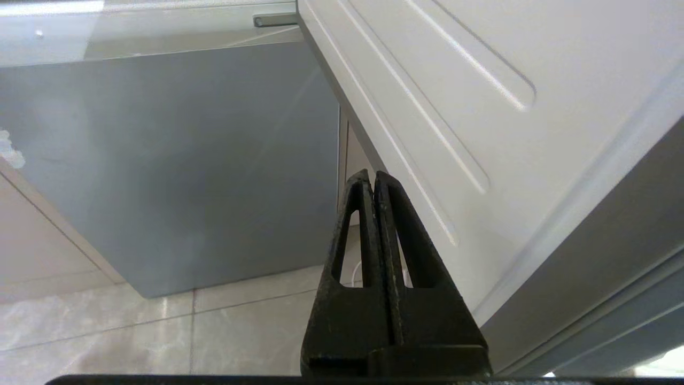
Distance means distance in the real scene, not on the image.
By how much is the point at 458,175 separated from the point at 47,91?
649 mm

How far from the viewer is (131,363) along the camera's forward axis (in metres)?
0.956

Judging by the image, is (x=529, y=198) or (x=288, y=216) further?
(x=288, y=216)

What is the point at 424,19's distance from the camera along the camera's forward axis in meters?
0.196

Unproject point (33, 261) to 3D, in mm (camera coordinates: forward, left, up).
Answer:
(935, 853, -189)

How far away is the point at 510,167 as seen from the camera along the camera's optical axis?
15.0cm

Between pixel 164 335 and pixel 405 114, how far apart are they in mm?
1069

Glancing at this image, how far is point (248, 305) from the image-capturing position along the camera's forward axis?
3.521 feet

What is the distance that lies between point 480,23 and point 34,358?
134.3 centimetres

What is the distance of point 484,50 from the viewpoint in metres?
0.152

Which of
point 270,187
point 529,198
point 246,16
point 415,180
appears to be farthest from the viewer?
point 270,187

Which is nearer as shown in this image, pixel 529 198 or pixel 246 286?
pixel 529 198

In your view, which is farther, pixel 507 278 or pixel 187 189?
pixel 187 189

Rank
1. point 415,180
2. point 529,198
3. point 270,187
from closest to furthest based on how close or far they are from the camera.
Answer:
point 529,198 < point 415,180 < point 270,187

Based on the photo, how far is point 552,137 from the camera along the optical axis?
0.126 metres

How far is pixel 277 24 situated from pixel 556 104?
580 mm

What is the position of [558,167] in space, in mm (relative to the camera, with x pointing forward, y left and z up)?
(126, -79, 10)

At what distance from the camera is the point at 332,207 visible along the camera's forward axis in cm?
92.9

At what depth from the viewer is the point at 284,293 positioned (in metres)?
1.101

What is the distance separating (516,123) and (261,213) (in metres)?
0.796

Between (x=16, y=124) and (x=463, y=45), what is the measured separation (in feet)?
2.359

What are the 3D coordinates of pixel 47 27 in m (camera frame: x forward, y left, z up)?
(0.532, 0.463, 0.259)

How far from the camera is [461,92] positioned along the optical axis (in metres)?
0.174
